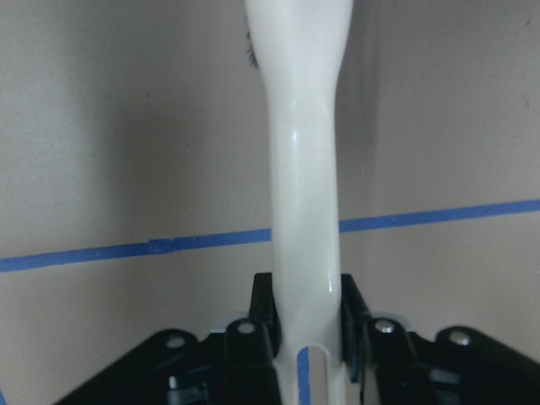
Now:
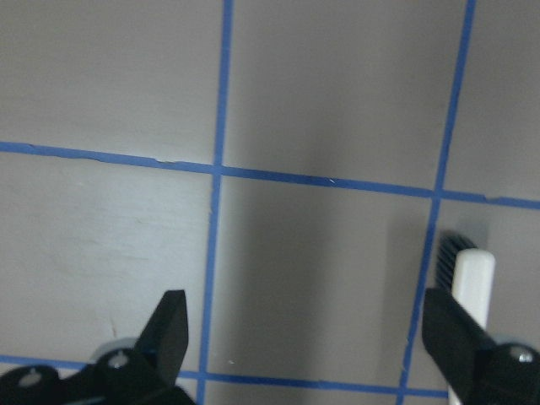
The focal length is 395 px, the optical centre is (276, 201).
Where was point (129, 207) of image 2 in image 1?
out of view
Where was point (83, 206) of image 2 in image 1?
out of view
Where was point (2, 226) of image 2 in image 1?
out of view
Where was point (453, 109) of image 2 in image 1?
out of view
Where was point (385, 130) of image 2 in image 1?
out of view
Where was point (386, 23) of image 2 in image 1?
out of view
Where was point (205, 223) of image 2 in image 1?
out of view
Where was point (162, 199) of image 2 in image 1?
out of view
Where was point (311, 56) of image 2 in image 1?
out of view
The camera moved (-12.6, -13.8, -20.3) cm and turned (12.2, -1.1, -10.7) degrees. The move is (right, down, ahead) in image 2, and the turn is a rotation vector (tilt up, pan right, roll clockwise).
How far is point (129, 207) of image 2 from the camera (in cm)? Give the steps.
In image 1: out of view, so can't triangulate
Estimated depth ~ 42.0 cm
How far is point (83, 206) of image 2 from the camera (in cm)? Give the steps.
In image 1: out of view, so can't triangulate
Estimated depth ~ 41.7 cm
